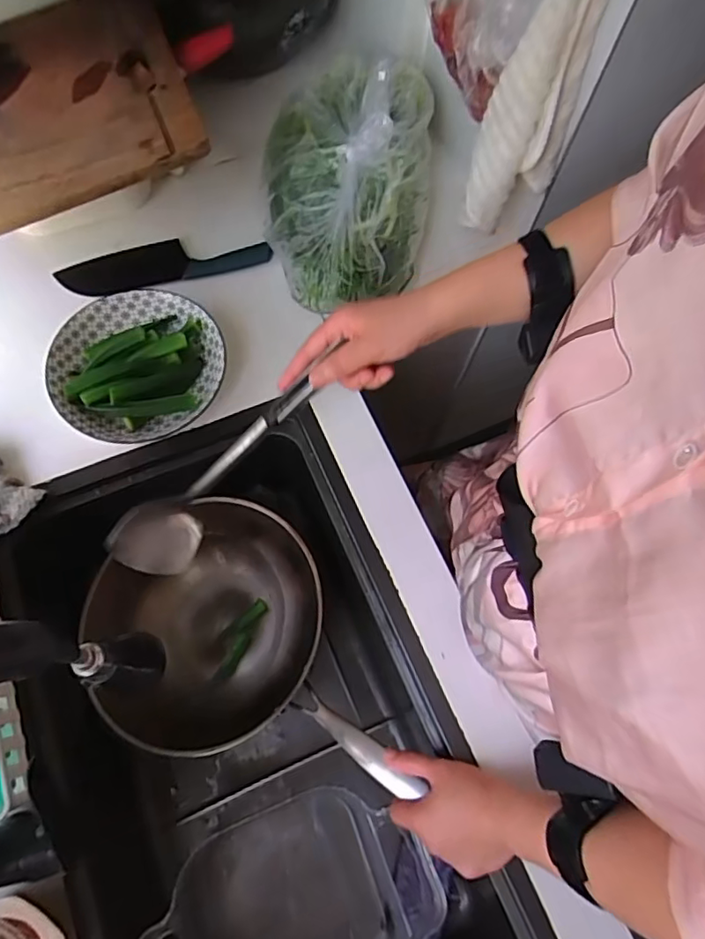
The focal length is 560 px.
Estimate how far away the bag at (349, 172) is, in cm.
72.2
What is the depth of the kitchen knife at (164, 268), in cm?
75.2
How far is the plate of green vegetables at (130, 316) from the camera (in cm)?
66.8
